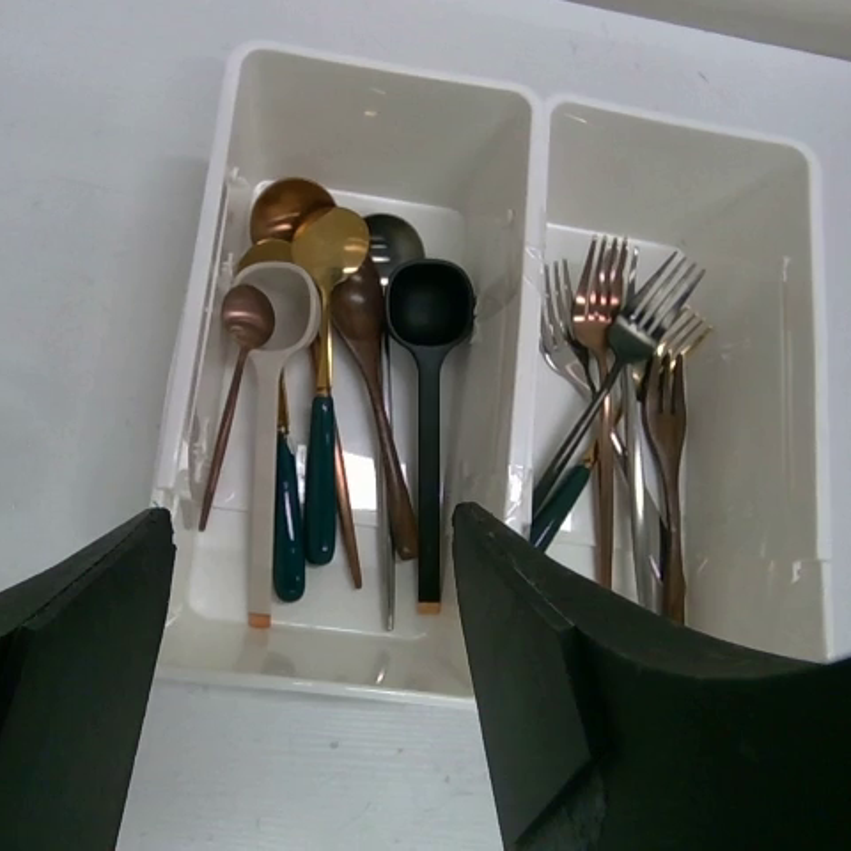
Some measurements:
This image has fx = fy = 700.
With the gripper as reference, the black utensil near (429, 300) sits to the right.
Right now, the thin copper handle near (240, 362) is 20.3 cm from the gripper tips.
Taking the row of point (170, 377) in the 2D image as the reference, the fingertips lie below it.
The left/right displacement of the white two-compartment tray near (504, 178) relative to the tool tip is 8.6 cm to the right.
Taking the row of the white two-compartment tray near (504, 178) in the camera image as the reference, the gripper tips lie below it.
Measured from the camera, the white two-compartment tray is 33.4 cm away.
